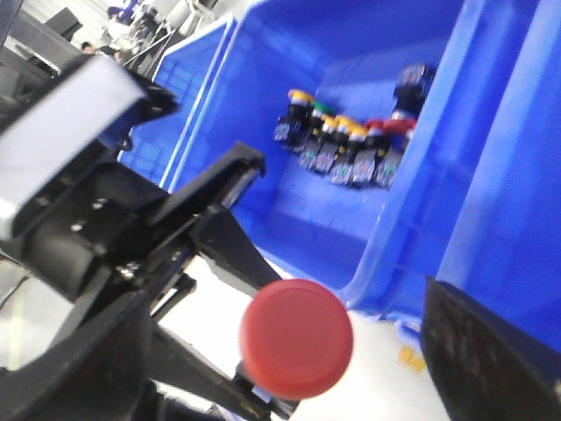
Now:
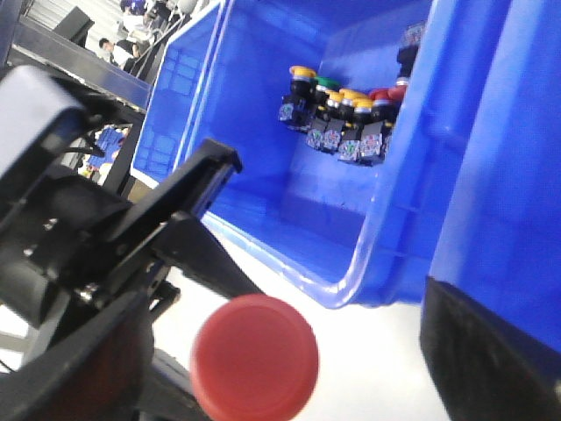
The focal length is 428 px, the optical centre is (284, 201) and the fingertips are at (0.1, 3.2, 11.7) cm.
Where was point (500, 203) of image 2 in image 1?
[500, 224]
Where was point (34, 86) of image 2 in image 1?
[113, 75]
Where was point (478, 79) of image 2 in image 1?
[482, 118]
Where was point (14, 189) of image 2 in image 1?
[75, 168]
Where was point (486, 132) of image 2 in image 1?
[492, 161]
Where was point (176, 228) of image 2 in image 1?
[213, 219]
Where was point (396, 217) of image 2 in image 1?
[399, 232]
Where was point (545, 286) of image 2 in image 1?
[535, 302]
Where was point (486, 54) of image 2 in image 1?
[491, 97]
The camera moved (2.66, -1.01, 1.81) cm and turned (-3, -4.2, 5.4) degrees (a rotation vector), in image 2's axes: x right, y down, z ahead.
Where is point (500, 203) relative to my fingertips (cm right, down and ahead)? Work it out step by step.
Match in image 1: (500, 224)
Lens distortion: small
Without the rotation = (500, 224) rotated by (3, 4.2, -5.4) degrees = (541, 179)
Shift in x = 541 − 500 = 41 px
Pixels from centre = 541 − 284 = 257 px
Depth = (focal length × move right − pixels from centre × move ahead) / shift = (428 × 2.66 − 257 × 1.81) / 41 = (1138.48 − 465.17) / 41 = 673.31 / 41 = 16.4 cm
Right of the camera = (x − centre x) × depth / focal length = (500 − 284) × 16.4 / 428 = 8.3 cm
Down from the camera = (y − centre y) × depth / focal length = (203 − 201) × 16.4 / 428 = 0.1 cm
From the fingertips = (right, down, depth) − fingertips = (8.3, 0.1, 16.4) − (0.1, 3.2, 11.7) = (8.2, -3.1, 4.7) cm
Between the fingers? no
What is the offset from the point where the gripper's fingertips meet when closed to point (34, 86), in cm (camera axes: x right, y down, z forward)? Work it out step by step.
Match in image 1: (113, 75)
Lens distortion: small
Without the rotation = (113, 75) rotated by (3, 4.2, -5.4) degrees = (134, 69)
Shift in x = 134 − 34 = 100 px
Pixels from centre = 134 − 284 = -150 px
Depth = (focal length × move right − pixels from centre × move ahead) / shift = (428 × 2.66 − (-150) × 1.81) / 100 = (1138.48 − (-271.5)) / 100 = 1409.98 / 100 = 14.1 cm
Right of the camera ≈ -8.1 cm
Down from the camera ≈ -3.7 cm
From the fingertips = (right, down, depth) − fingertips = (-8.1, -3.7, 14.1) − (0.1, 3.2, 11.7) = (-8.2, -6.9, 2.4) cm
Between the fingers? no
